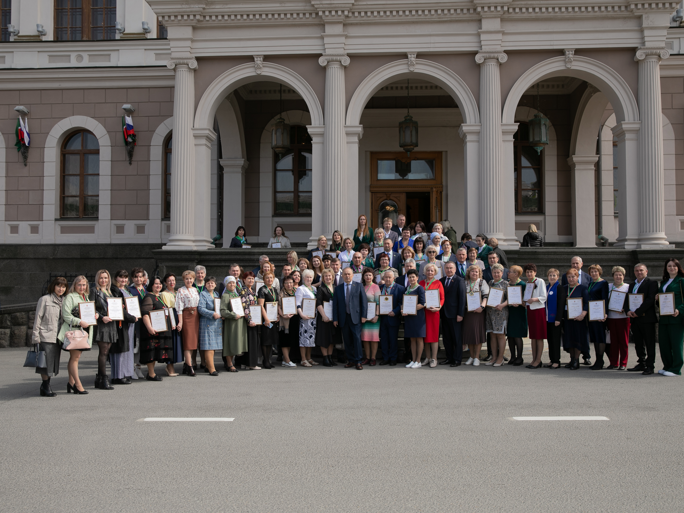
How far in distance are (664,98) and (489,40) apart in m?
5.75

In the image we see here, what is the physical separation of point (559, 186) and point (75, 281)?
47.9ft

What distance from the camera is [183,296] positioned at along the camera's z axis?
1007cm

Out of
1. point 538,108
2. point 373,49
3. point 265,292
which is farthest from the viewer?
point 538,108

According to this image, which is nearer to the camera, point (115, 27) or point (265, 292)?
point (265, 292)

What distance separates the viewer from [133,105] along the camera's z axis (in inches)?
727

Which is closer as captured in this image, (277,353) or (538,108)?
(277,353)

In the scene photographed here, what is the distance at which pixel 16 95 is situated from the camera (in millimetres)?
18568

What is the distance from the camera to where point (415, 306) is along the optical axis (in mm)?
10531

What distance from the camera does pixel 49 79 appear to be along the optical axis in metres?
18.4

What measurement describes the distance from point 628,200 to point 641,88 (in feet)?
8.78

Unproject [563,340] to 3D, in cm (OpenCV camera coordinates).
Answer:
(375, 142, 1058)

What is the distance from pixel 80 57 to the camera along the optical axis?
18.6 m

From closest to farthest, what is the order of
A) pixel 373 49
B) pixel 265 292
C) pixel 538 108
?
1. pixel 265 292
2. pixel 373 49
3. pixel 538 108

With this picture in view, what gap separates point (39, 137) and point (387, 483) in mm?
17436

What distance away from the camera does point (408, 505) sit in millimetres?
4386

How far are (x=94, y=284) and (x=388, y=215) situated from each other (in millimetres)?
8759

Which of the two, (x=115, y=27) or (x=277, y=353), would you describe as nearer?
(x=277, y=353)

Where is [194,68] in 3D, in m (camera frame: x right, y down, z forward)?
(-3.67, -4.67, 15.51)

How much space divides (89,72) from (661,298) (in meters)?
16.2

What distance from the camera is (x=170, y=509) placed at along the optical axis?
4360mm

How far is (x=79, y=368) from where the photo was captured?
1095 centimetres

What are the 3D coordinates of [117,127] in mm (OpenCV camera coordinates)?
(-6646, -3828, 18488)
